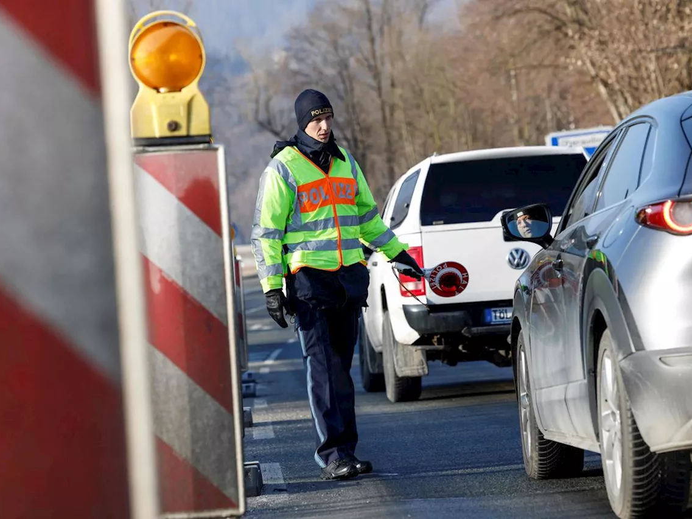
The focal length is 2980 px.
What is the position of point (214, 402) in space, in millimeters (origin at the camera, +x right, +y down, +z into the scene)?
(-298, 324, 6771)

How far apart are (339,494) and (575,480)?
1.11 metres

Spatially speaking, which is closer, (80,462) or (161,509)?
(80,462)

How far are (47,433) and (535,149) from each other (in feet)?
64.9

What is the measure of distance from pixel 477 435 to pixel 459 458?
7.15 ft

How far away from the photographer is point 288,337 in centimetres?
5032

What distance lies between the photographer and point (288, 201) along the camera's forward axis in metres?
15.5

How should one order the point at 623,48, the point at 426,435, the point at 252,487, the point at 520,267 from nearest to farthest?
1. the point at 252,487
2. the point at 426,435
3. the point at 520,267
4. the point at 623,48

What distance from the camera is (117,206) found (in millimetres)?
3608

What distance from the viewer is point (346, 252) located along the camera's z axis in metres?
15.9

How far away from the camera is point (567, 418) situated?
1215cm

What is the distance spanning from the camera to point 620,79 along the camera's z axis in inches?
3095

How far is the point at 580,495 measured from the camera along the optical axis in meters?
12.9

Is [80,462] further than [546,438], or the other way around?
[546,438]

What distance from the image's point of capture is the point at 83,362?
3661 millimetres

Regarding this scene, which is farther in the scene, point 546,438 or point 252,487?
point 546,438

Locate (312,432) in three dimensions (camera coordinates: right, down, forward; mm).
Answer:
(-232, 1198, 20688)

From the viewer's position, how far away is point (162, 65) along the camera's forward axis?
7.31 m

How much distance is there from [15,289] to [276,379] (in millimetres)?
28774

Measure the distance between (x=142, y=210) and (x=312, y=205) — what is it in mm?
8697

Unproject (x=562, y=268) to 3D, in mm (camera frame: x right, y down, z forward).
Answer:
(893, 35, 12325)

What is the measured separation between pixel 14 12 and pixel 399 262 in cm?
1325

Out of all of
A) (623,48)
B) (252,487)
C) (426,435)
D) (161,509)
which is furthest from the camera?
(623,48)
